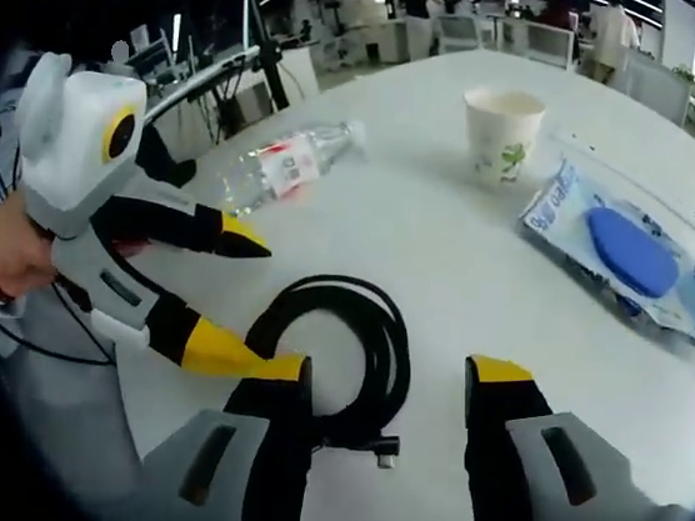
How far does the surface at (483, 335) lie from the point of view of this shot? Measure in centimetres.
13.8 cm.

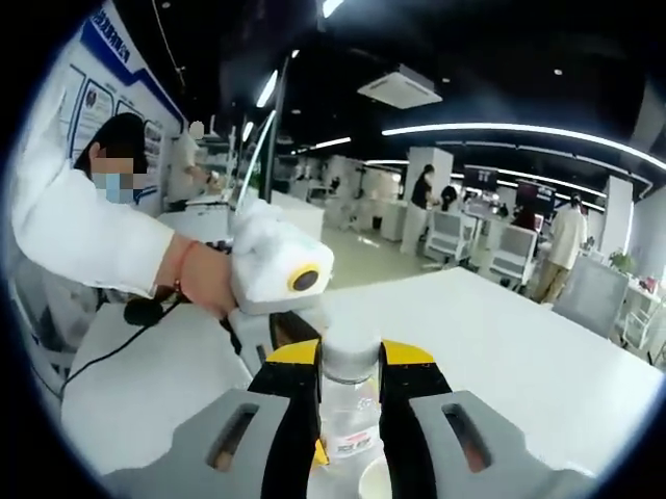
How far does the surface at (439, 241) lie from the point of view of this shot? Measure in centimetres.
253.7 cm.

